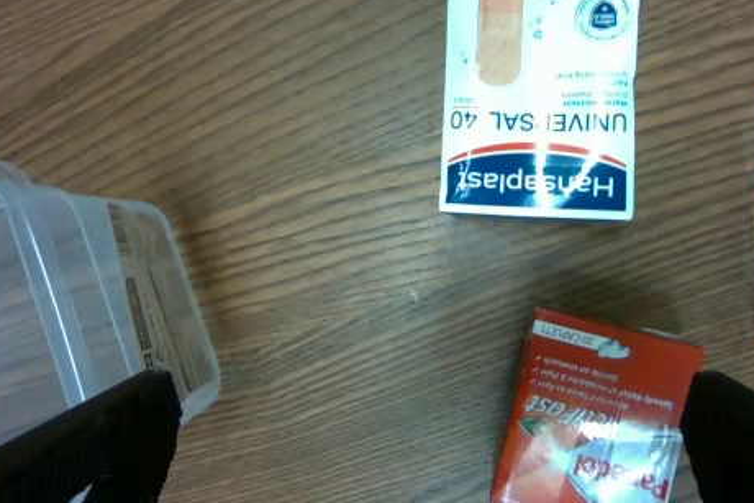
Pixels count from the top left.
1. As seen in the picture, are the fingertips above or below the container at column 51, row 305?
below
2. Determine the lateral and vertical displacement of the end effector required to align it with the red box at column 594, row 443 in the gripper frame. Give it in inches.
2.8in right / 4.3in down
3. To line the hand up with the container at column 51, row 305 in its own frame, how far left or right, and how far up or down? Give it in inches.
5.0in left / 1.3in down
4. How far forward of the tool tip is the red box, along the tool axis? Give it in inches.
3.4in
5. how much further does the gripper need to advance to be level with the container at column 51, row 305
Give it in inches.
3.0in
